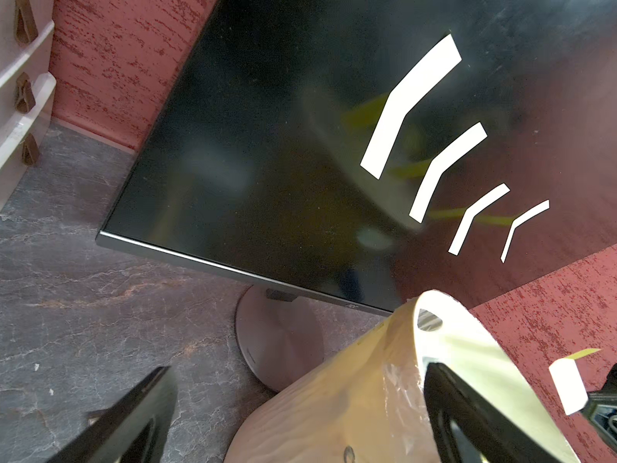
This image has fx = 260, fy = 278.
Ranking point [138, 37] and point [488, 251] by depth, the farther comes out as point [138, 37].
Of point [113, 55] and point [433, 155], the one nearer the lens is point [433, 155].
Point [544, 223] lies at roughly 12.4 inches from the camera.
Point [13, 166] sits 11.9 inches from the camera.
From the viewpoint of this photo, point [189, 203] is 6.8 inches away.
